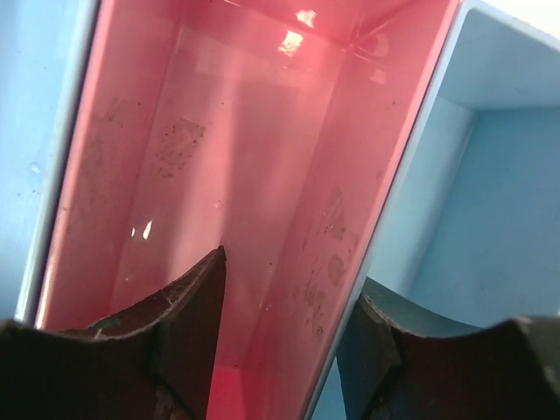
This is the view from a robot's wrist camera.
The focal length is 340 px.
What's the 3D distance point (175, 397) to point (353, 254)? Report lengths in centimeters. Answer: Approx. 5.9 centimeters
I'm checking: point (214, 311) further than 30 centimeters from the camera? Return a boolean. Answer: False
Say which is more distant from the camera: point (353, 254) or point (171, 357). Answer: Point (353, 254)
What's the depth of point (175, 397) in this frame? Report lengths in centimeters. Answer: Approx. 7.8 centimeters
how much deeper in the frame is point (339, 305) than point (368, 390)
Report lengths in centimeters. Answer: Approx. 2.3 centimeters
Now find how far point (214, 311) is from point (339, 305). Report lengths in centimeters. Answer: Approx. 4.9 centimeters
